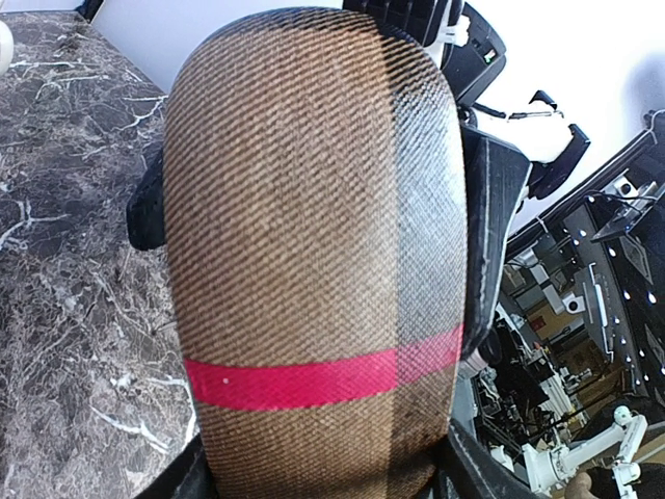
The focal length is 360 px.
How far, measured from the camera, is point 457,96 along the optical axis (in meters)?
0.19

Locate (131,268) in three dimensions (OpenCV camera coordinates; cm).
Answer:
(-19.1, 1.8, 32.0)

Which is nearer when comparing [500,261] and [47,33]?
[500,261]

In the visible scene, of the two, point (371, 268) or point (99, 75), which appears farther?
point (99, 75)

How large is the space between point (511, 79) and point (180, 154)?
26.37 inches

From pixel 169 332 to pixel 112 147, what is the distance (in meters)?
0.25

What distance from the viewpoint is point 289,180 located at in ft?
0.18

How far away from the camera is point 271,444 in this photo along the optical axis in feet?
0.20

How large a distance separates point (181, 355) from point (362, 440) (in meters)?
0.29

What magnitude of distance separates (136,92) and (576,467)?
4.297ft

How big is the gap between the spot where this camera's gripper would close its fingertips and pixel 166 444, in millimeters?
224

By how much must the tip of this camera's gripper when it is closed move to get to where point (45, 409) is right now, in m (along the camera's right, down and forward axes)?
(-0.201, 0.059, 0.090)

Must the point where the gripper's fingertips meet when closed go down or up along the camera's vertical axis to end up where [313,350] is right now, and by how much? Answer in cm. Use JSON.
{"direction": "up", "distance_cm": 3.7}

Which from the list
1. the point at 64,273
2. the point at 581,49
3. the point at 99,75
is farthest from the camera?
the point at 581,49

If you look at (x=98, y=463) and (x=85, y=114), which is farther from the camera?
(x=85, y=114)

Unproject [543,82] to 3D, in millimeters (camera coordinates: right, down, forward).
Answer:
(409, -312, 525)

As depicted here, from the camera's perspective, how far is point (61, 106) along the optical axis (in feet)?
1.14

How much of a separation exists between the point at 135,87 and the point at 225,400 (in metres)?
0.60

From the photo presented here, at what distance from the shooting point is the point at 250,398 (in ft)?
0.20

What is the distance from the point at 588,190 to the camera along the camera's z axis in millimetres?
593

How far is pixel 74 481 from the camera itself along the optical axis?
168 millimetres

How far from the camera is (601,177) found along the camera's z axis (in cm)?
57.3

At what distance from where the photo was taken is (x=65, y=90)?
1.194ft

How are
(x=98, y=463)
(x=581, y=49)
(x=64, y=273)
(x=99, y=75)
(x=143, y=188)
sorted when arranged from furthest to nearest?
(x=581, y=49), (x=99, y=75), (x=64, y=273), (x=98, y=463), (x=143, y=188)

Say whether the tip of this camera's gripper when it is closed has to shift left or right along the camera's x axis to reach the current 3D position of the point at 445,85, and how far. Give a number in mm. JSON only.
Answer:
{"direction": "right", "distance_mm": 21}

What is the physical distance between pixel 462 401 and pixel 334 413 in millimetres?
790

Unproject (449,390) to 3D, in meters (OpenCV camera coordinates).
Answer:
(0.028, 0.031, 0.073)
